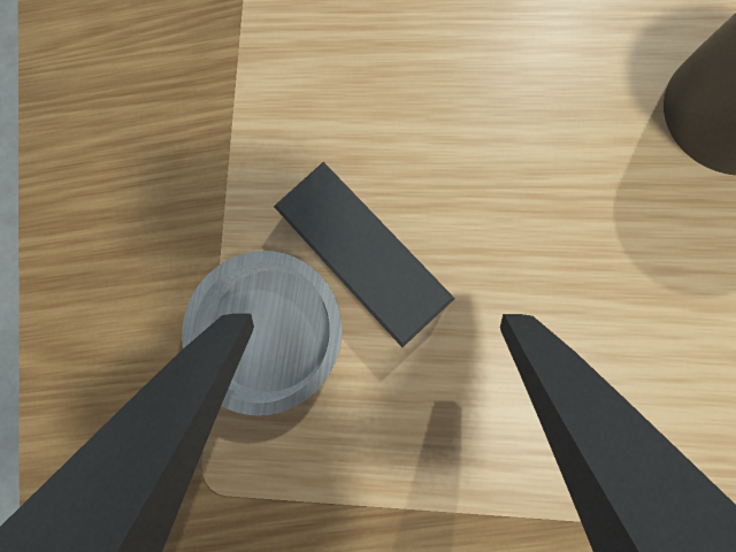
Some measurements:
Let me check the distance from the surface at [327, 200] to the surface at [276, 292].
4 cm
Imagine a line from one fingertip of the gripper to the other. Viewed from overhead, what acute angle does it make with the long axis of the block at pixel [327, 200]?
47°
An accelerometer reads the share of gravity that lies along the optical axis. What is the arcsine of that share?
82°
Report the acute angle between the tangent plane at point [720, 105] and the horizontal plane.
88°
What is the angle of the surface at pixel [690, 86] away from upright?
3°
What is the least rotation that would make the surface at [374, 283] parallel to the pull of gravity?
90°
